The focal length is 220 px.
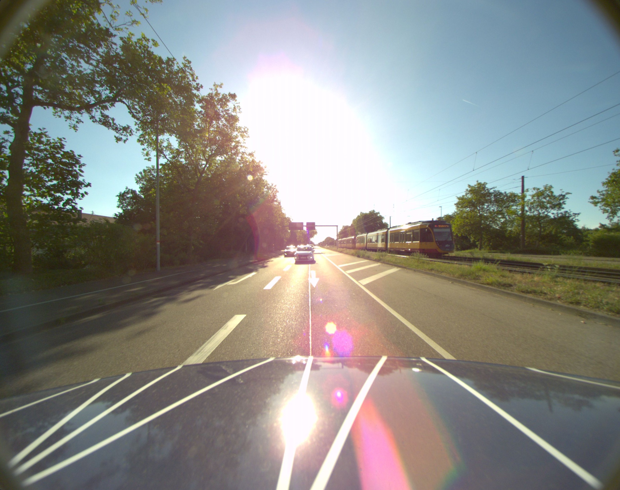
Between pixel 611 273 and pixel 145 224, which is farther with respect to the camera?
pixel 145 224

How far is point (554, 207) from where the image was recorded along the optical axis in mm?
27788

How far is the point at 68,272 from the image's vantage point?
9.76m

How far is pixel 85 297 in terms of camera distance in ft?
22.5

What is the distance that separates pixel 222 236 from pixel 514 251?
4282 cm

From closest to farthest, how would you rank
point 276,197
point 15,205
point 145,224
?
point 15,205 → point 145,224 → point 276,197

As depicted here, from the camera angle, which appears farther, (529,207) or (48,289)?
(529,207)

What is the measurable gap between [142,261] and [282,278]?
9505 mm

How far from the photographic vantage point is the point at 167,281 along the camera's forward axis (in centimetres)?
981

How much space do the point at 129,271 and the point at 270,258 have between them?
51.3 feet

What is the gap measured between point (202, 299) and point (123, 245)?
7585 mm

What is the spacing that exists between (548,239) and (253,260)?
50.4 metres

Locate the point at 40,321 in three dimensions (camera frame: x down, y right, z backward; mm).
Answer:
(1627, -5930, -4763)

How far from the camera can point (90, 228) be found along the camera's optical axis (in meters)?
10.8

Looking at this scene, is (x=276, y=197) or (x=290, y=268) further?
(x=276, y=197)

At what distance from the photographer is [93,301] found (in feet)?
20.9

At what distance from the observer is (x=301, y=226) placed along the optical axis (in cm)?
5376

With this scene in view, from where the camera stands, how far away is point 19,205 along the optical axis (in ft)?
24.1

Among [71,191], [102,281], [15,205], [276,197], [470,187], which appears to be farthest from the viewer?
[470,187]

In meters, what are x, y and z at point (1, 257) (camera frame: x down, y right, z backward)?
(0.32, -9.83, -6.91)

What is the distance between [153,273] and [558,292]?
55.1 feet

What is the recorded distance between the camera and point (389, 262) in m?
15.8

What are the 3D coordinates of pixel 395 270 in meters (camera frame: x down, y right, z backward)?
(1.36, 4.92, -12.62)
